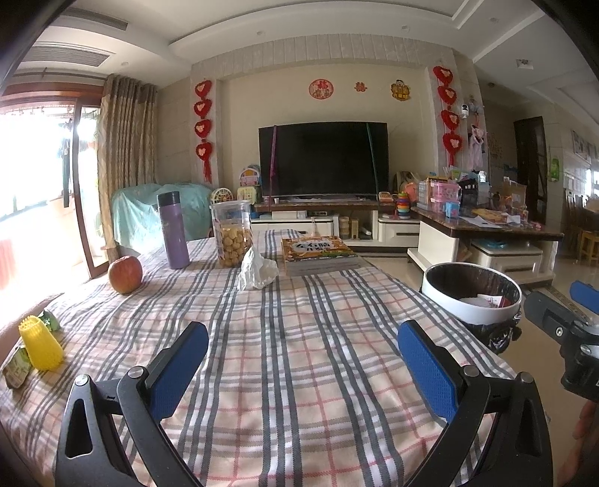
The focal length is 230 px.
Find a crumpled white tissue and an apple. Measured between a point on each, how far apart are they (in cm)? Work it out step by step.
Crumpled white tissue: pixel (257, 270), depth ≈ 41.1 cm
Apple: pixel (125, 274), depth ≈ 41.1 cm
Difference across the image ≈ 32.1 cm
Depth difference = 41.1 - 41.1 = 0.0 cm
Distance = sqrt(difference across the image^2 + depth difference^2) = sqrt(32.1^2 + 0.0^2) = 32.1 cm
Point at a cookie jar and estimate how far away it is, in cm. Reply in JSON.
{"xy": [231, 234], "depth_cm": 52.3}
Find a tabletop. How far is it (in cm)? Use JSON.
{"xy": [300, 375], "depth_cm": 22.8}
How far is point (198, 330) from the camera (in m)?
0.095
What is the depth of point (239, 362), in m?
0.249
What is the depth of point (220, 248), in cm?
53.2
